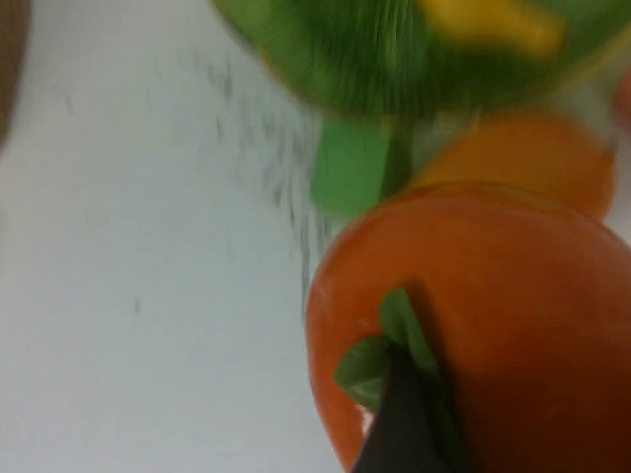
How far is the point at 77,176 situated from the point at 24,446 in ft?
0.541

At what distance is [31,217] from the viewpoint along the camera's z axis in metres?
0.380

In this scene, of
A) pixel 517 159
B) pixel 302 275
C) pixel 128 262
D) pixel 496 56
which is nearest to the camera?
pixel 517 159

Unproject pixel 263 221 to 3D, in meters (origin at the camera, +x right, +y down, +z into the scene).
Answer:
(-0.029, -0.008, 0.328)

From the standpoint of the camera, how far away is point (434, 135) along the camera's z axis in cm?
29.9

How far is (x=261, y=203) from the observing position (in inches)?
12.96

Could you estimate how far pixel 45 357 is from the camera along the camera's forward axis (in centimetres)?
36.2

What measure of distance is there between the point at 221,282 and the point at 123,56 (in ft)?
0.504

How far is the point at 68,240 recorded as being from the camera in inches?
14.53

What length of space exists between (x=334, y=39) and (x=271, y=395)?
7.31 inches

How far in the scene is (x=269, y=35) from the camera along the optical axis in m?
0.302

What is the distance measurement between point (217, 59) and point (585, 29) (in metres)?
0.195

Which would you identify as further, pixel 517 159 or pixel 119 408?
pixel 119 408

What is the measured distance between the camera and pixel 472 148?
9.48 inches

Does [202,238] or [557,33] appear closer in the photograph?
[557,33]

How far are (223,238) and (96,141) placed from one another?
10.8cm

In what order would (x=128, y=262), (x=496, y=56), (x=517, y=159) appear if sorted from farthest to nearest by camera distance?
(x=128, y=262) → (x=496, y=56) → (x=517, y=159)

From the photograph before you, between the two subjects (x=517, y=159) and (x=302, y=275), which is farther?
(x=302, y=275)

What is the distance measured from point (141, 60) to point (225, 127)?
0.072 metres

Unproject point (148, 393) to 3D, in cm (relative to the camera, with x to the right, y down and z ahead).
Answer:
(-9.4, 8.9, 33.7)

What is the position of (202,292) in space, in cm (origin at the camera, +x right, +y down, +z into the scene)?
(-6.4, 3.1, 33.5)

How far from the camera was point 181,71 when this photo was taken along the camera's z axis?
0.353 meters

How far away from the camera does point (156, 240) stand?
1.145 ft
